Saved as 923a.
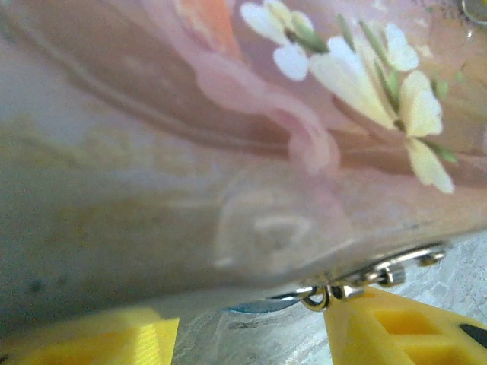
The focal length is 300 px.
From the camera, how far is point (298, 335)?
11.6 cm
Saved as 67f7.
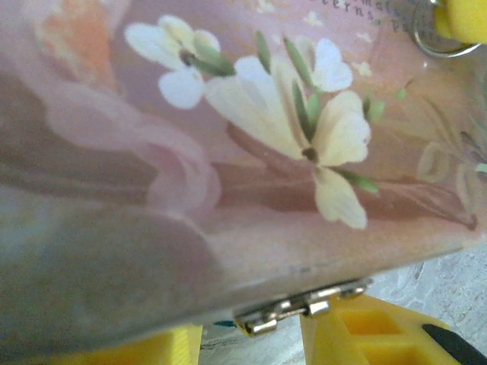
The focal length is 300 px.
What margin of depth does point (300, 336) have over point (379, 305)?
5.2 cm
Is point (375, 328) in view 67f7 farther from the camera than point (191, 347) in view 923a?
No
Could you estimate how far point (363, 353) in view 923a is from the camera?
6.3 cm
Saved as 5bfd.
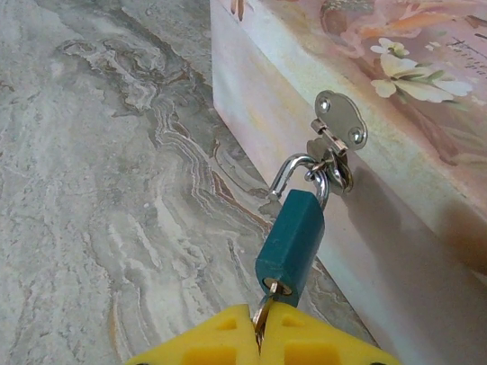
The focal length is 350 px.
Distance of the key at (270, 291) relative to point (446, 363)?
6.4 cm
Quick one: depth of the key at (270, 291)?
9.0 cm
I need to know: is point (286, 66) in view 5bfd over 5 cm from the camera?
Yes
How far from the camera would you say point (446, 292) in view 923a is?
16.3 cm
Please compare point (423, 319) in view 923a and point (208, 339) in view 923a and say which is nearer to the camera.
Point (423, 319) in view 923a
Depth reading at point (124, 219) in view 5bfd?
16.8 cm
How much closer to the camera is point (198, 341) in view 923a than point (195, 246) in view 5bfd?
6.1 cm
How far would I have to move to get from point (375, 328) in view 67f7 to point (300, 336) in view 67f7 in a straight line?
6.0 cm
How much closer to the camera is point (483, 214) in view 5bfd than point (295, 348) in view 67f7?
4.5 cm
